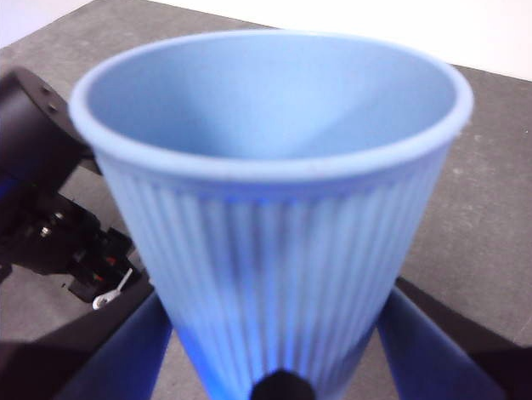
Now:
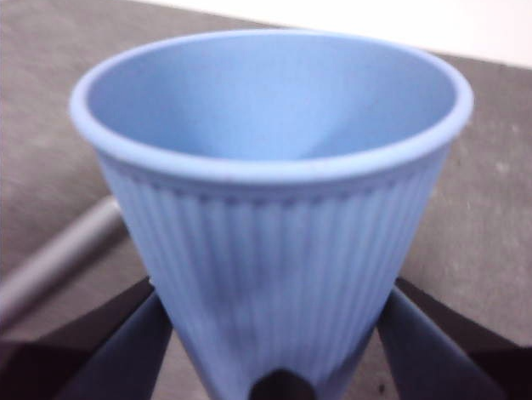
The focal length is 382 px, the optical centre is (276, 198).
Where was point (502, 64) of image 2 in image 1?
[492, 75]
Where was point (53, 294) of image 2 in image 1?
hidden
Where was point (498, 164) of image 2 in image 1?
[461, 170]
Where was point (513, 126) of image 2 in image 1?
[483, 137]
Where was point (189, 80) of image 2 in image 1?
moved
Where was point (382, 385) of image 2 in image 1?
hidden
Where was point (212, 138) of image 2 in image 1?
moved
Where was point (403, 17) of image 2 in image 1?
[410, 35]
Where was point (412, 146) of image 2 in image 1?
on the gripper
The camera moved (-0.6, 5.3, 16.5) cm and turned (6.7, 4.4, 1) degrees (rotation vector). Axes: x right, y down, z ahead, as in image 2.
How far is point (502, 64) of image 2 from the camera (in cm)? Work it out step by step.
Same point in image 1: (492, 75)
Lens distortion: small
With the camera's turn undone = (492, 75) rotated by (-6.7, -4.4, -1) degrees = (448, 123)
Shift in y = 123 − 64 = 59 px
Pixels from centre = 123 − 198 = -75 px
Depth = (focal length × move down − pixels from centre × move ahead) / shift = (382 × 5.3 − (-75) × 16.5) / 59 = (2024.6 − (-1237.5)) / 59 = 3262.1 / 59 = 55.3 cm
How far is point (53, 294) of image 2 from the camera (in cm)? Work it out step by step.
Same point in image 1: hidden, so can't triangulate
Estimated depth ≈ 24.1 cm
